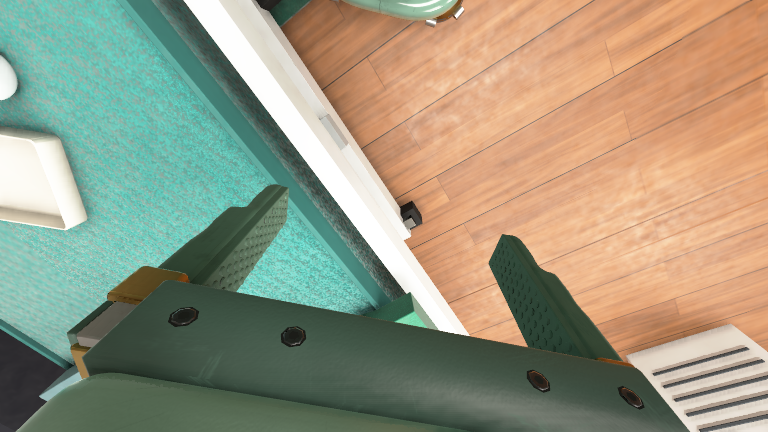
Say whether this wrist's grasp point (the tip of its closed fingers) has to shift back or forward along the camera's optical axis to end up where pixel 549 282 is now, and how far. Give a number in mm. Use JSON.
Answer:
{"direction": "back", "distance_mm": 35}

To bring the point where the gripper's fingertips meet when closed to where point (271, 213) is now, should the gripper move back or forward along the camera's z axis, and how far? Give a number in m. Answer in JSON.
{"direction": "back", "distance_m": 0.028}

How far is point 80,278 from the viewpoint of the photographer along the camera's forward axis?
0.534m

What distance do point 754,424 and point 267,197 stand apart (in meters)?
2.252

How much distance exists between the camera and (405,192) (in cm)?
134.8

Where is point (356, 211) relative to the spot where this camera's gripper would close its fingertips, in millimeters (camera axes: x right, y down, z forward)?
(-54, -14, 358)

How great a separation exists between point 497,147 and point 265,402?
1330 millimetres

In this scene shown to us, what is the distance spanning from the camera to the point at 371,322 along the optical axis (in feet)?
0.208

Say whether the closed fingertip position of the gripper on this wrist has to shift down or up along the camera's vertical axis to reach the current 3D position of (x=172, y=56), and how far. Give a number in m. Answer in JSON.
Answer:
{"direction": "up", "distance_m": 0.199}

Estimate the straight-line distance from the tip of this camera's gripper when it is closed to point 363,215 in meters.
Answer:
0.363

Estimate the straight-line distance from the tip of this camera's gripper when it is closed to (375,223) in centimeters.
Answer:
36.8

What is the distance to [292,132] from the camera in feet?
1.490

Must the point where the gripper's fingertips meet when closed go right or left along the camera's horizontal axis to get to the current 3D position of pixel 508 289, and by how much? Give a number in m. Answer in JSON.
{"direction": "right", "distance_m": 0.052}

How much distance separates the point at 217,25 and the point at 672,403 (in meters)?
2.349

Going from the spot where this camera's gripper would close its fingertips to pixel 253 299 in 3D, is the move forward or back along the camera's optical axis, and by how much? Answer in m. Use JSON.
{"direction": "back", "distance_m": 0.091}

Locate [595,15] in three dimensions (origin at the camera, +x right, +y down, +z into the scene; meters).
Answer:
(0.739, -0.701, 1.015)

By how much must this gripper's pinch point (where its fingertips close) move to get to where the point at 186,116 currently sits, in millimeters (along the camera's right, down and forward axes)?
(-272, -140, 240)

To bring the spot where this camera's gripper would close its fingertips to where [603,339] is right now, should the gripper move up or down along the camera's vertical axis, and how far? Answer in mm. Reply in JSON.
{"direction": "down", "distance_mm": 34}

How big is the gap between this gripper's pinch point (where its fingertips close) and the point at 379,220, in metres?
0.381

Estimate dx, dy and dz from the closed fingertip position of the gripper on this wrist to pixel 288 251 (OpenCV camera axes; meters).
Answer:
(-0.164, 0.053, 0.331)
